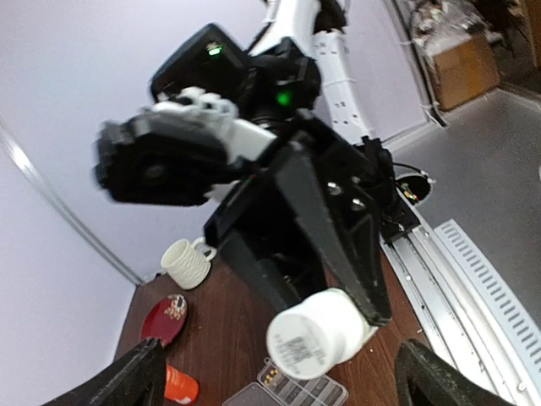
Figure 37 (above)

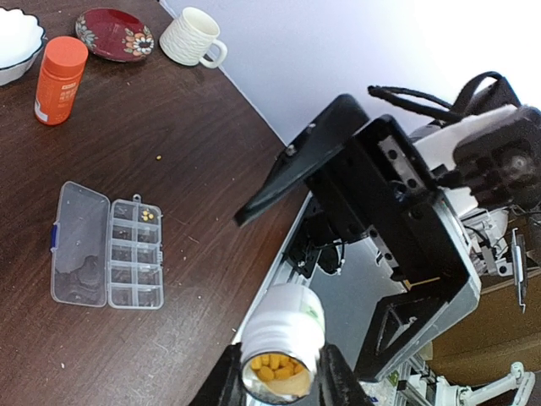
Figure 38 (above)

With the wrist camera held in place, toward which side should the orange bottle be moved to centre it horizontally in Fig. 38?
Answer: right
